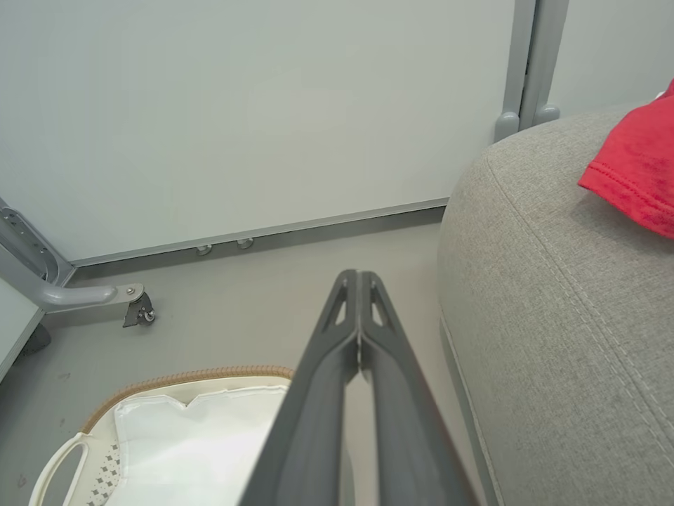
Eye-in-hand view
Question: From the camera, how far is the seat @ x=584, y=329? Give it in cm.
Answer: 19.5cm

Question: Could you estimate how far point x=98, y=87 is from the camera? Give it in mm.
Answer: 525mm

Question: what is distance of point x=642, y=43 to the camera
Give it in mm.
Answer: 493mm

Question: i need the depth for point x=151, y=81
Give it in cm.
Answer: 52.3cm

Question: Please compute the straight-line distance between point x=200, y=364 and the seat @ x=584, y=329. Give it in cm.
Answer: 58.5cm

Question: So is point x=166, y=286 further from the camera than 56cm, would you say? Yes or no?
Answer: Yes

